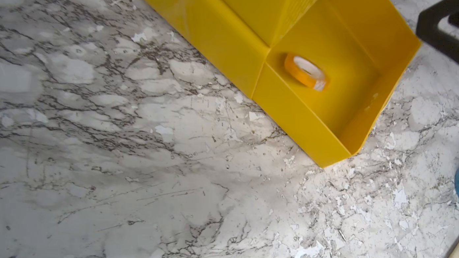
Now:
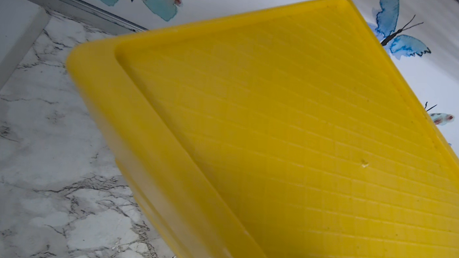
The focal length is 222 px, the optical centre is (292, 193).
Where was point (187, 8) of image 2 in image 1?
out of view
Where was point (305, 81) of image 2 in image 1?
out of view
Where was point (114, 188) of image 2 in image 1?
out of view
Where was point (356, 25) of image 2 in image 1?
out of view
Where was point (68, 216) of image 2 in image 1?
out of view
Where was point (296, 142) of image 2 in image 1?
out of view
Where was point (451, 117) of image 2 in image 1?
out of view
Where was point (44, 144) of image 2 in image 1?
out of view
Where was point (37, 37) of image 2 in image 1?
out of view
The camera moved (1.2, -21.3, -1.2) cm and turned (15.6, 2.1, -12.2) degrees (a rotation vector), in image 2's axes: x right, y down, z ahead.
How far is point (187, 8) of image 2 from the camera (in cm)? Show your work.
In image 1: out of view, so can't triangulate
Depth by eye ≈ 31.8 cm
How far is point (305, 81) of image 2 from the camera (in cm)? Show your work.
In image 1: out of view, so can't triangulate
Depth by eye ≈ 12.7 cm
